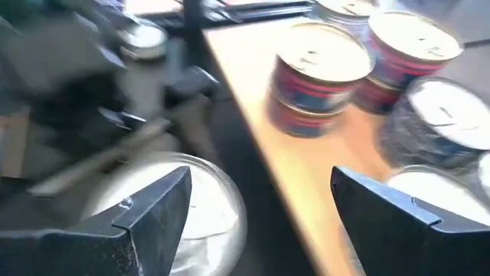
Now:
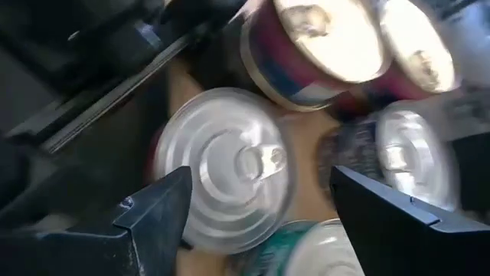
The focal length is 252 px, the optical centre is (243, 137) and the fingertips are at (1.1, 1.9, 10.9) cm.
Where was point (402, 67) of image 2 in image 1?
[403, 55]
